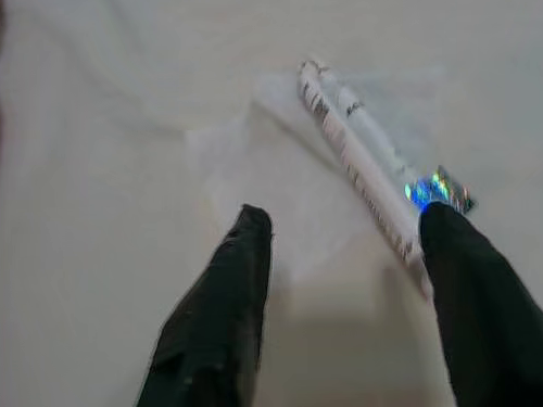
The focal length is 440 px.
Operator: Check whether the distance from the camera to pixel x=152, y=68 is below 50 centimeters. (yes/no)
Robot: yes
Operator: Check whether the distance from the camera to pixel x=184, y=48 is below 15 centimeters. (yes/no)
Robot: no
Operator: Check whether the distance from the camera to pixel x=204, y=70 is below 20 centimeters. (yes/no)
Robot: no
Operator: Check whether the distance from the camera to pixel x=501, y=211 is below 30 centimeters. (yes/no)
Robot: yes
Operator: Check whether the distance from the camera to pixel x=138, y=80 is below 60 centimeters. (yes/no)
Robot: yes
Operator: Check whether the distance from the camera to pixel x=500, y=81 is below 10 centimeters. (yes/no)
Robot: no
